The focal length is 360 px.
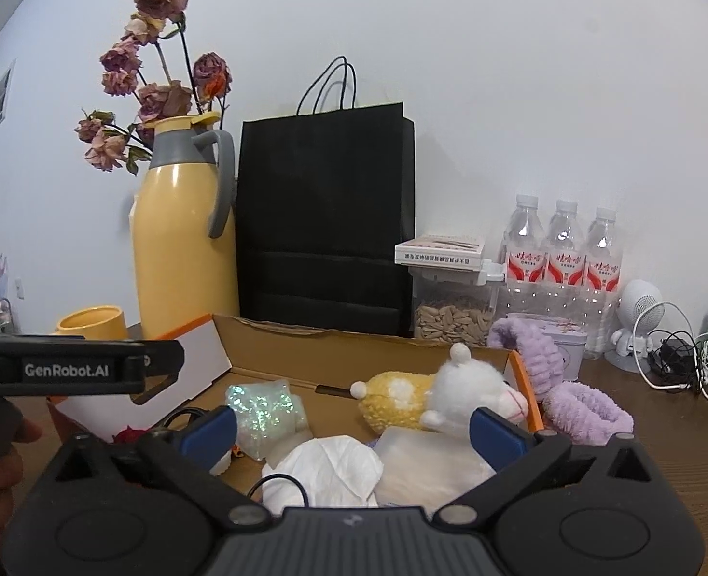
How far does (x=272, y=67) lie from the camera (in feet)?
1.828

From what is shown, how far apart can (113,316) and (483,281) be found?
0.467 m

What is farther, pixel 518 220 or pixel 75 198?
pixel 75 198

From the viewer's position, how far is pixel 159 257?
14.91 inches

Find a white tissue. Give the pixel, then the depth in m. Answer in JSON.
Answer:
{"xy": [325, 473], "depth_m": 0.192}

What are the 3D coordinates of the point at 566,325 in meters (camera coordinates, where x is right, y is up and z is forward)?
(0.277, -0.043, 0.408)

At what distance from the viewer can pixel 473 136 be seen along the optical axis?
49.1 cm

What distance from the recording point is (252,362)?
1.275 ft

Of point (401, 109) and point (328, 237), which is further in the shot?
point (328, 237)

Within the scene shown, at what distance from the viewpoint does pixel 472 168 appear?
1.650 feet

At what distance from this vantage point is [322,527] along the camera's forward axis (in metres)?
0.049

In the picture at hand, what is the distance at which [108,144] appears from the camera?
17.12 inches

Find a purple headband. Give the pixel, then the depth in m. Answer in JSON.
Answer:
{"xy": [576, 401], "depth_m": 0.248}

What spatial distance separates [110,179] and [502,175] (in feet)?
2.902

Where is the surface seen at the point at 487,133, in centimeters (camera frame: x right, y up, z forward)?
(20.0, 23.8, 48.3)

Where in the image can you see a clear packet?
(426,464)

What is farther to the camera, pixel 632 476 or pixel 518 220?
pixel 518 220

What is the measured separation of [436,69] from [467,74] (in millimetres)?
50

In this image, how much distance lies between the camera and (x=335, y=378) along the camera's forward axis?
0.361 m

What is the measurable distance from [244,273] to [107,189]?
1.866ft
